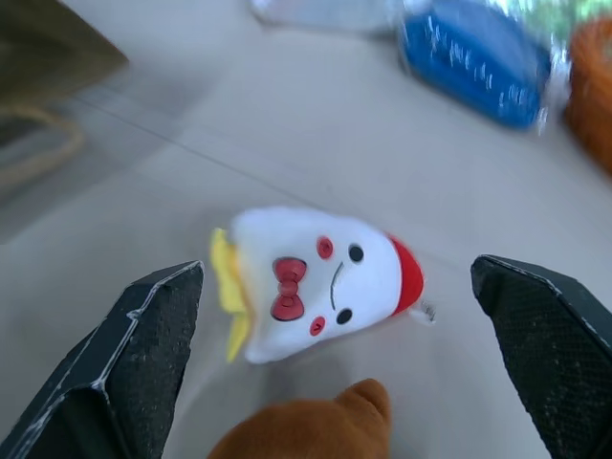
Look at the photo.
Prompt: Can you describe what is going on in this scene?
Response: A white plush toy with a smiling face and a red bow tie lies on a pale surface between two dark gripper fingers. A fuzzy brown object with a rounded ear-like bump pokes in at the bottom edge. Blurry items, including a blue packet and something orange-brown, sit in the background.

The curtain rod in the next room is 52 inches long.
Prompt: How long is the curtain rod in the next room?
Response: The curtain rod is 52 inches long.

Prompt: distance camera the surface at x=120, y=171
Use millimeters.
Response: 214 mm

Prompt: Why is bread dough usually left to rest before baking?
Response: Resting gives the yeast time to produce gas, which makes the dough rise.

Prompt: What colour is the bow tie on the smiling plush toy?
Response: Red

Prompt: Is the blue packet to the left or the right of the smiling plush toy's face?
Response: Right

